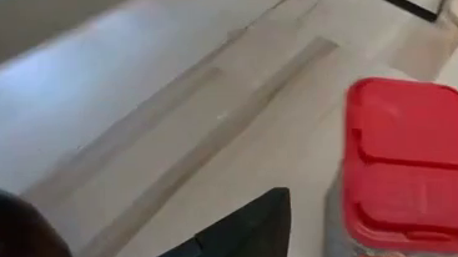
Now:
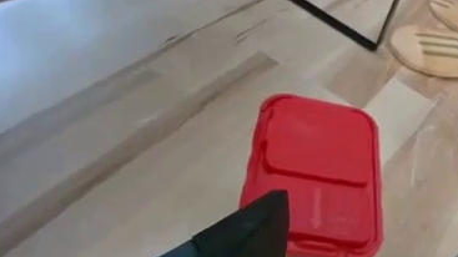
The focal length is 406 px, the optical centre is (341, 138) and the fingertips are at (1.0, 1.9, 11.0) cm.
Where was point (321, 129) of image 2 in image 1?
[410, 110]
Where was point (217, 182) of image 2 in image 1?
[298, 175]
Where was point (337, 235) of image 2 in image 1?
[446, 223]
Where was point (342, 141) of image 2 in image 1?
[437, 122]
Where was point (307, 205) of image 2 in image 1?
[412, 194]
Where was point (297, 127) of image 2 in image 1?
[389, 112]
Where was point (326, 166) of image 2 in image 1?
[425, 150]
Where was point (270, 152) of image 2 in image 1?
[365, 141]
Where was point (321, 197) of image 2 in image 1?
[424, 184]
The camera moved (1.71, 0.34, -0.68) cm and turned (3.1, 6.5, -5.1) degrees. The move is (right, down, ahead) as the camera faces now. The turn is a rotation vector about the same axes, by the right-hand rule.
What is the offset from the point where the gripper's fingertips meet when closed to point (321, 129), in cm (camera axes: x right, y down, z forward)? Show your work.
Same point in image 1: (410, 110)
Lens distortion: small
Without the rotation = (410, 110) rotated by (-3.1, -6.5, 5.1) degrees = (364, 136)
Disparity in x = 364 - 321 = 43 px
Pixels from centre = 364 - 341 = 23 px
Depth = (focal length * move right - pixels from centre * move ahead) / disparity = (406 * 1.71 - 23 * (-0.68)) / 43 = (694.26 - (-15.64)) / 43 = 709.9 / 43 = 16.5 cm
Right of the camera = (x - centre x) * depth / focal length = (321 - 341) * 16.5 / 406 = -0.8 cm
Down from the camera = (y - centre y) * depth / focal length = (129 - 138) * 16.5 / 406 = -0.4 cm
Offset = (right, down, depth) - fingertips = (-0.8, -0.4, 16.5) - (1.0, 1.9, 11.0) = (-1.8, -2.3, 5.5) cm
Between the fingers? no
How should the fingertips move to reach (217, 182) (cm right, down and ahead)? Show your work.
Same point in image 1: (298, 175)
Lens distortion: small
Without the rotation = (298, 175) rotated by (-3.1, -6.5, 5.1) degrees = (246, 192)
Disparity in x = 246 - 217 = 29 px
Pixels from centre = 246 - 341 = -95 px
Depth = (focal length * move right - pixels from centre * move ahead) / disparity = (406 * 1.71 - (-95) * (-0.68)) / 29 = (694.26 - 64.6) / 29 = 629.66 / 29 = 21.7 cm
Right of the camera = (x - centre x) * depth / focal length = (217 - 341) * 21.7 / 406 = -6.6 cm
Down from the camera = (y - centre y) * depth / focal length = (182 - 138) * 21.7 / 406 = 2.4 cm
Offset = (right, down, depth) - fingertips = (-6.6, 2.4, 21.7) - (1.0, 1.9, 11.0) = (-7.6, 0.5, 10.7) cm
Between the fingers? no
